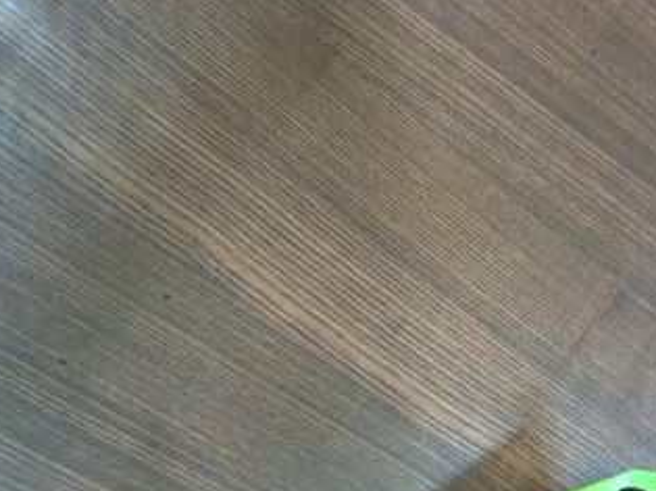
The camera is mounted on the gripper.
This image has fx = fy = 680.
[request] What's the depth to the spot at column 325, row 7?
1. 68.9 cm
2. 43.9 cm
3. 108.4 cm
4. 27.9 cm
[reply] 4
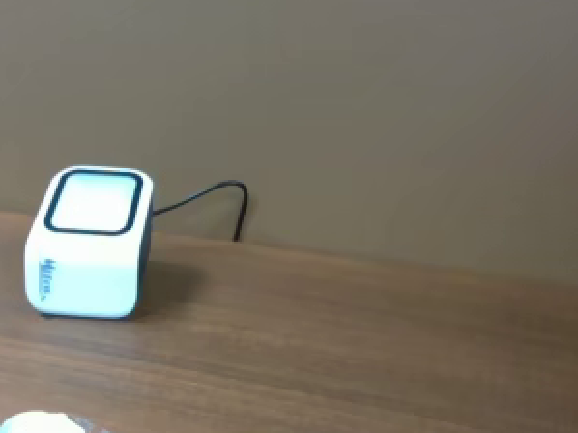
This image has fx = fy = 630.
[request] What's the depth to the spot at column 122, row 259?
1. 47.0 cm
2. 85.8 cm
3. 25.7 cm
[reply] 1
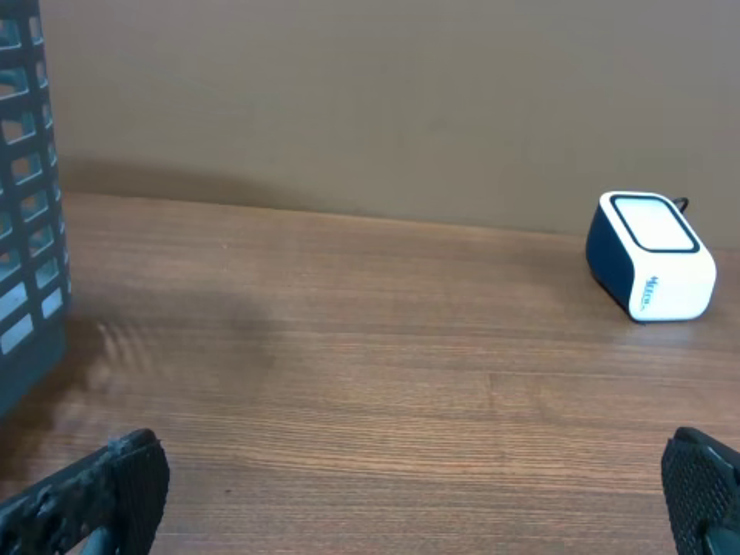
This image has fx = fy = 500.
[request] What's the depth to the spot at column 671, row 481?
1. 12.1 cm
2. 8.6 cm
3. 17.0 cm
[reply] 2
